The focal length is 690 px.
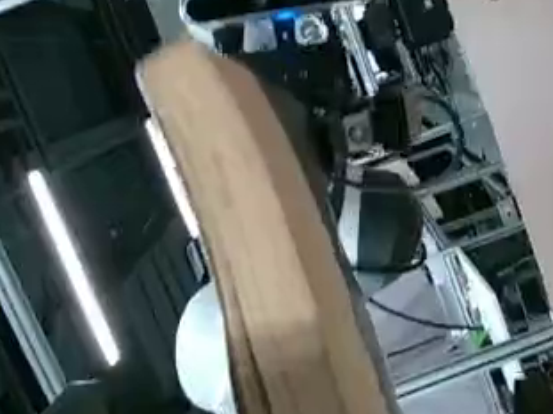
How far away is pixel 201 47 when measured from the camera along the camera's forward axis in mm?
129

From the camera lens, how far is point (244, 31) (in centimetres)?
44.4

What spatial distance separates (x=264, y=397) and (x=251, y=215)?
0.032 m

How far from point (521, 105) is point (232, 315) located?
1.169m

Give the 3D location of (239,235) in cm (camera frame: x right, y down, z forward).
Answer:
(-0.6, 0.5, 12.5)

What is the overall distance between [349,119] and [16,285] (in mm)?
1473

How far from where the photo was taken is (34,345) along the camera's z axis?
5.423 feet

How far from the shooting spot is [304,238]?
0.128m

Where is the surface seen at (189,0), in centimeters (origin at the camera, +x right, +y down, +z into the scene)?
(-5.3, -12.7, 41.9)

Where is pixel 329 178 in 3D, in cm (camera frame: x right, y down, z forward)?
(2.6, -1.4, 32.4)

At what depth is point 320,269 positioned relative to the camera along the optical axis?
129 mm

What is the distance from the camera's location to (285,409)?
0.123 metres

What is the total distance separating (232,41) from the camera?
17.69 inches

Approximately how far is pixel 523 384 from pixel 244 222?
0.063 meters

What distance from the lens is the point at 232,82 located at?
0.129 metres

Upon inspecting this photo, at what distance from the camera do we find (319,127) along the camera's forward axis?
314 millimetres
